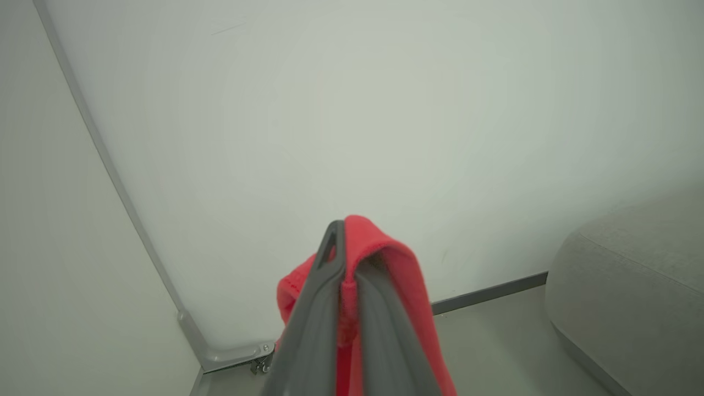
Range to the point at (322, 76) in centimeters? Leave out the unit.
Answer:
63.3
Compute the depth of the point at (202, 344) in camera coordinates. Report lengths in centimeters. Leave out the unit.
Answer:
75.2
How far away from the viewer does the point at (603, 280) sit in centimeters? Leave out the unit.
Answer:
46.2
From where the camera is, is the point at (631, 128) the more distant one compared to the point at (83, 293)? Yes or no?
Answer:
Yes
